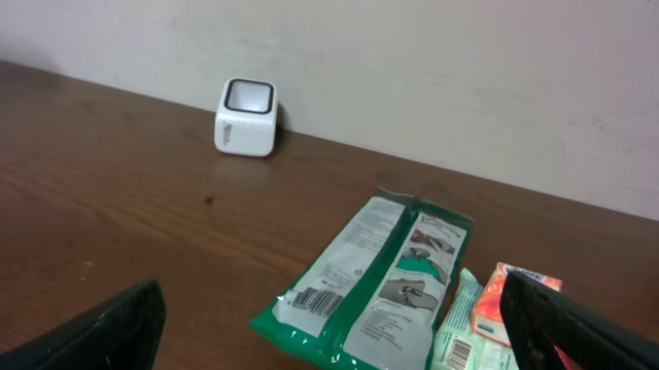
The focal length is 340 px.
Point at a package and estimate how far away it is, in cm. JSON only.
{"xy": [351, 319], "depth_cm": 26.5}
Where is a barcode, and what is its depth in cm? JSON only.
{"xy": [316, 301], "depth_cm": 28.2}
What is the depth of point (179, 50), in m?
0.610
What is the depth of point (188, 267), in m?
0.311
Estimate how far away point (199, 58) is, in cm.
60.8
